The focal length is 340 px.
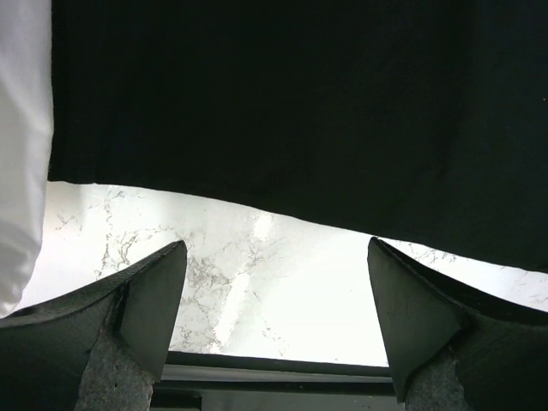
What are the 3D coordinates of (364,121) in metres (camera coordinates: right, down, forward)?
(0.050, -0.046, 0.185)

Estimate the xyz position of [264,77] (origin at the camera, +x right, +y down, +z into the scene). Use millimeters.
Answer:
(-5, -63, 165)

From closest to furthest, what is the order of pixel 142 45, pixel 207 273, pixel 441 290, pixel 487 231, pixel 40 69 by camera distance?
pixel 441 290, pixel 40 69, pixel 142 45, pixel 207 273, pixel 487 231

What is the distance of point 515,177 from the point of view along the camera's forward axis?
8.73 inches

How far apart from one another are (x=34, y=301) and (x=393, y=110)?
0.241 m

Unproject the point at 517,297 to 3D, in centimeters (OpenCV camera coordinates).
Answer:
(21.6, 8.1, 29.1)

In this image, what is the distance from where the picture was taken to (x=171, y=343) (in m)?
0.243

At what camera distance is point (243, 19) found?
152 millimetres

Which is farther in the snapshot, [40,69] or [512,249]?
[512,249]

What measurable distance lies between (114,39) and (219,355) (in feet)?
0.724

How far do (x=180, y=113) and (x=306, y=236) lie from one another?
107 millimetres

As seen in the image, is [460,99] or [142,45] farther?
[460,99]

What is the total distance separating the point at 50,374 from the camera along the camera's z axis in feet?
0.211

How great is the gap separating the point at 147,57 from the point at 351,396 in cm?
32.3

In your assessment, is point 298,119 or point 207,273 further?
point 207,273

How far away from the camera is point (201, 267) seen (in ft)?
0.707

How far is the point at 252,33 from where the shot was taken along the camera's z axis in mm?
155

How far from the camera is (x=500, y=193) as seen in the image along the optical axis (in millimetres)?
226

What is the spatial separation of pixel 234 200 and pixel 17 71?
0.110 meters

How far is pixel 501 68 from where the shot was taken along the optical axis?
0.183m

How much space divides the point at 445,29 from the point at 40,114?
0.623ft

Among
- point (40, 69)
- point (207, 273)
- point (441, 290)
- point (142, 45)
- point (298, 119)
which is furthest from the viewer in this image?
point (207, 273)

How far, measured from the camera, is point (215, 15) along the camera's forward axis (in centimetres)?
15.0
